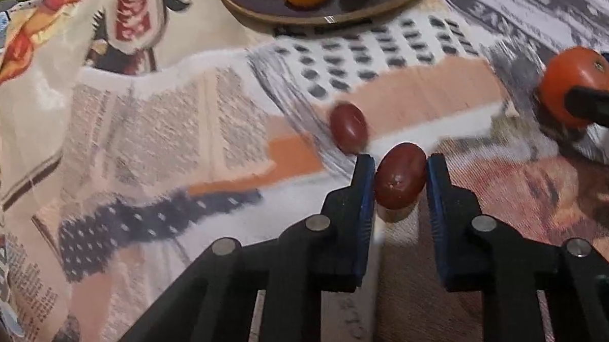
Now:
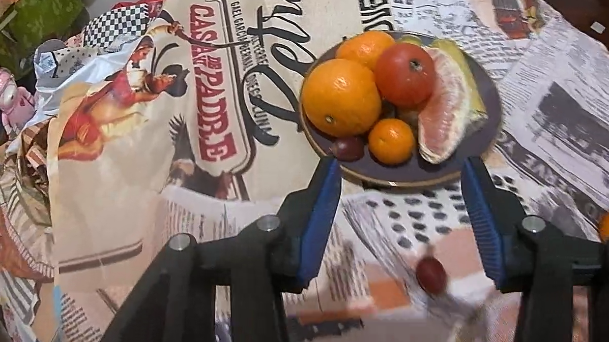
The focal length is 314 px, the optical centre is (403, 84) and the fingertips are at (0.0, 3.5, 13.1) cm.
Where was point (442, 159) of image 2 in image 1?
out of view
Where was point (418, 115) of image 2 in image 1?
out of view
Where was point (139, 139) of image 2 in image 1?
[63, 37]
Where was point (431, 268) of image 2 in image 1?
[348, 118]
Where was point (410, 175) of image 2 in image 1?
[326, 13]
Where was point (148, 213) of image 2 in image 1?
[68, 111]
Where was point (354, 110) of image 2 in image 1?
out of view
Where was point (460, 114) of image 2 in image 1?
out of view
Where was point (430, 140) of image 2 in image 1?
out of view
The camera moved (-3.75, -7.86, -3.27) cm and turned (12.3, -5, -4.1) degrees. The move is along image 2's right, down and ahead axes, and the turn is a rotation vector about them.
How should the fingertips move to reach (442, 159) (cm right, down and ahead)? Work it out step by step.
Same point in image 1: out of view, so can't triangulate
Estimated depth ≈ 23.7 cm
Right of the camera ≈ 3.1 cm
Down from the camera ≈ 5.9 cm
From the fingertips = (right, down, depth) − fingertips = (3.1, 5.9, 23.7) − (0.0, 3.5, 13.1) = (3.1, 2.4, 10.6) cm
Would the fingertips close on that exact spot? no
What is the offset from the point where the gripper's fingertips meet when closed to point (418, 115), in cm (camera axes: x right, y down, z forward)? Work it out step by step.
Same point in image 1: out of view, so can't triangulate
Estimated depth ≈ 26.0 cm
Right of the camera = (x − centre x) × depth / focal length = (418 − 403) × 26.0 / 314 = 1.2 cm
Down from the camera = (y − centre y) × depth / focal length = (115 − 84) × 26.0 / 314 = 2.6 cm
From the fingertips = (right, down, depth) − fingertips = (1.2, 2.6, 26.0) − (0.0, 3.5, 13.1) = (1.2, -0.9, 12.9) cm
Would the fingertips close on that exact spot? no
